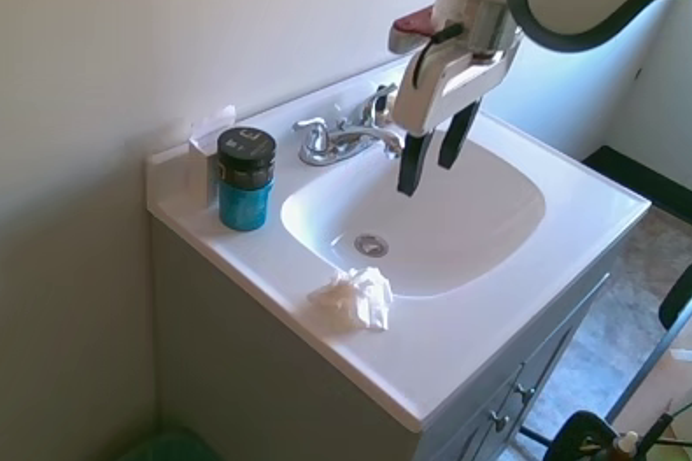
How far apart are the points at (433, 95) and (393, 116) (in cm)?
4.5
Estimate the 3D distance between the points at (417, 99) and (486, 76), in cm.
12.9
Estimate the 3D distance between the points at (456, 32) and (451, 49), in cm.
1.6
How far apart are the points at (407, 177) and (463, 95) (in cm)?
10.3
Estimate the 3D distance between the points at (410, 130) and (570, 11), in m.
0.186
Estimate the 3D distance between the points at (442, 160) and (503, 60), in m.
0.132
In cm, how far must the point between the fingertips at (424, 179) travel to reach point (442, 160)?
4.1
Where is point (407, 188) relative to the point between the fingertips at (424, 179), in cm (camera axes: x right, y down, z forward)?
-2.5, 1.4, -4.1
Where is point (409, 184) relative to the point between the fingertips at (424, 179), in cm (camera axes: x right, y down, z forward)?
-2.4, 1.1, -4.6
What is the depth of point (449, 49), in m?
0.642
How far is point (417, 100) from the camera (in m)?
0.633
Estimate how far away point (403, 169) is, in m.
0.734
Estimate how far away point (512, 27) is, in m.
0.635
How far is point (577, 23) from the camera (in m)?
0.509
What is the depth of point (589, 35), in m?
0.514
